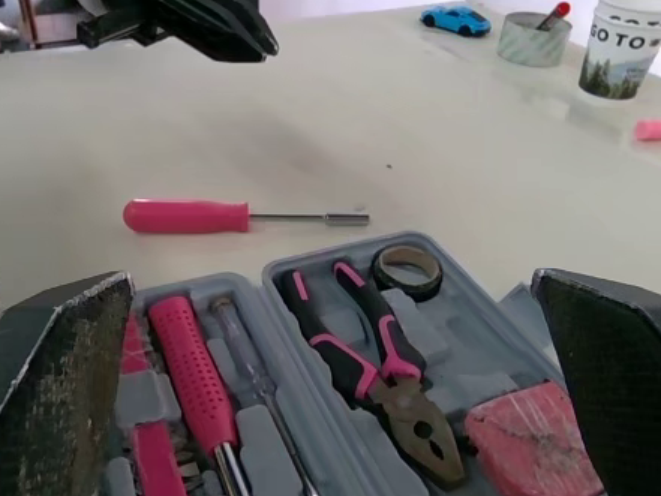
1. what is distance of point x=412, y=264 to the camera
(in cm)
Close to 38.5 cm.
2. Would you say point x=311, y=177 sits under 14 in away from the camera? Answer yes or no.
No
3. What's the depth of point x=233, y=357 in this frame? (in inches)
12.0 in from the camera.
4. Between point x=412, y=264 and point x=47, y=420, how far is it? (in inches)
13.1 in or so.
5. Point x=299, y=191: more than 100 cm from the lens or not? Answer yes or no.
No
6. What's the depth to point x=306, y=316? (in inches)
It's about 12.9 in away.
